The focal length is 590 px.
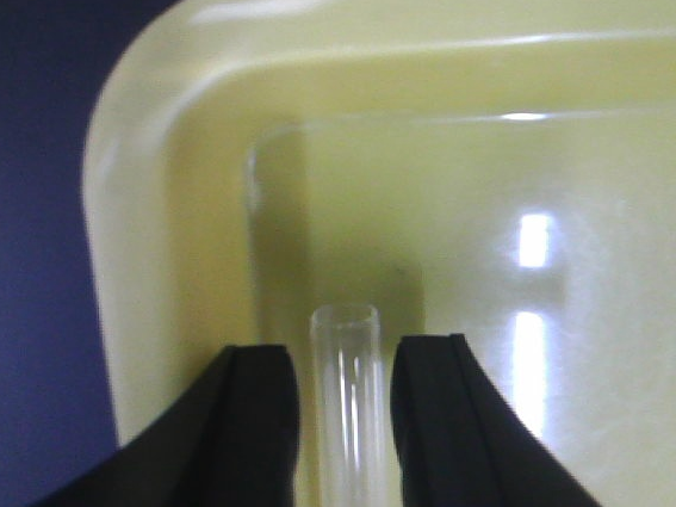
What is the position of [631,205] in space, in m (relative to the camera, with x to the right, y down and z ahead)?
(0.070, -0.011, 0.141)

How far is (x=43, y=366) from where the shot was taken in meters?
0.154

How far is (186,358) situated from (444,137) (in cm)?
7.6

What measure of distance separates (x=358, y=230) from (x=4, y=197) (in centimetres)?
8.7

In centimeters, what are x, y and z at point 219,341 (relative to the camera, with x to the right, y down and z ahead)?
(-2.6, 2.0, 13.3)

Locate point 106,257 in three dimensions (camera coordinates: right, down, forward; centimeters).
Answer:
(-4.5, 0.1, 11.6)

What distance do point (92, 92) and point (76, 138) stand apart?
12 millimetres

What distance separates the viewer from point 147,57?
106 millimetres

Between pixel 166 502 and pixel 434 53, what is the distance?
0.083 metres

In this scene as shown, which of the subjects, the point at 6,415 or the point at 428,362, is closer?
the point at 428,362

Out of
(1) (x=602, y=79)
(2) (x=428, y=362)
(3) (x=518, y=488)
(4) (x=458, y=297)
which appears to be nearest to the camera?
(3) (x=518, y=488)

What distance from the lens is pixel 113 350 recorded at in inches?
4.76

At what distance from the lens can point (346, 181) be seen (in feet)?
0.458

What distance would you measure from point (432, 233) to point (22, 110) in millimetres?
102

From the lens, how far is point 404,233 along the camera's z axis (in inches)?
5.65

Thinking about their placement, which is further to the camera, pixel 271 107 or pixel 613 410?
pixel 613 410

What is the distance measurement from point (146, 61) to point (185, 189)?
0.085ft

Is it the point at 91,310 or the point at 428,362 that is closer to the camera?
the point at 428,362

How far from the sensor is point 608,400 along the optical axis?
155mm

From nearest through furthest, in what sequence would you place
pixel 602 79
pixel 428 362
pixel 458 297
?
pixel 428 362
pixel 602 79
pixel 458 297

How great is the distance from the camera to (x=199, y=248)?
0.412ft

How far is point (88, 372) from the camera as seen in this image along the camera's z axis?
0.506 feet

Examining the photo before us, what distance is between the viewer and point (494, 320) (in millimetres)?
148
